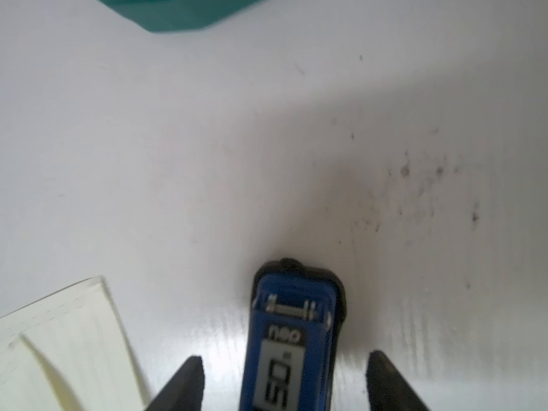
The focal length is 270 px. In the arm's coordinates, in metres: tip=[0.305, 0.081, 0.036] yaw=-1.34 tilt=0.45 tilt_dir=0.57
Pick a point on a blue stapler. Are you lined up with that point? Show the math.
Blue stapler: pixel (288, 379)
Spot straight below the gripper: (282, 366)
Offset right in the image ~ 0.002 m
Offset up in the image ~ -0.004 m
Image right, in the arm's axes = (cos(yaw), sin(yaw)) = (cos(-1.34), sin(-1.34)) = (0.229, -0.973)
Image up, in the arm's axes = (-sin(yaw), cos(yaw)) = (0.973, 0.229)
Move = offset right * image right + offset up * image up = 0.002 * (0.229, -0.973) + (-0.004) * (0.973, 0.229) = (-0.003, -0.003) m
Target = tip + move = (0.305, 0.081) + (-0.003, -0.003) = (0.302, 0.078) m
Length of the move = sqrt((-0.003)**2 + (-0.003)**2) = 0.004 m
Lined up (within 0.02 m)? 0.004 < 0.02, so yes
